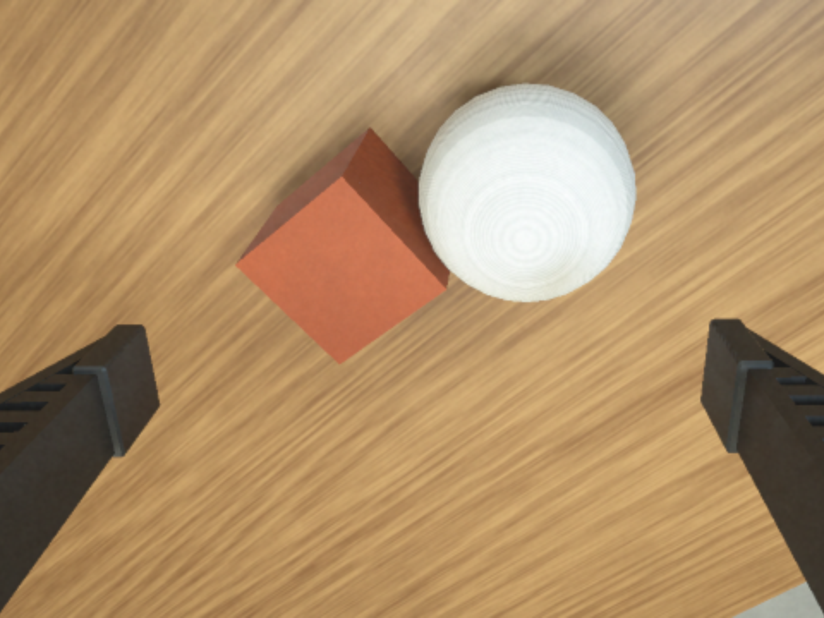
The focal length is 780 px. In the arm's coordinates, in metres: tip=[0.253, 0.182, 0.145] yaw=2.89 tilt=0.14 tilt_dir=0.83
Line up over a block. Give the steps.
Block: pixel (349, 249)
Spot straight below the gripper: (457, 212)
Gap right in the picture ≈ -0.035 m
Gap up in the picture ≈ -0.018 m
Picture right, in the arm's axes = (cos(yaw), sin(yaw)) = (cos(2.89), sin(2.89)) = (-0.969, 0.249)
Picture up, in the arm's axes = (-sin(yaw), cos(yaw)) = (-0.249, -0.969)
Move = gap right · picture right + gap up · picture up = -0.035 · (-0.969, 0.249) + (-0.018) · (-0.249, -0.969) = (0.038, 0.009) m
Target = tip + move = (0.253, 0.182) + (0.038, 0.009) = (0.291, 0.191) m
Length of the move = √(0.038² + 0.009²) = 0.039 m
Lined up before the move (within 0.02 m)? 0.039 ≥ 0.02, so no
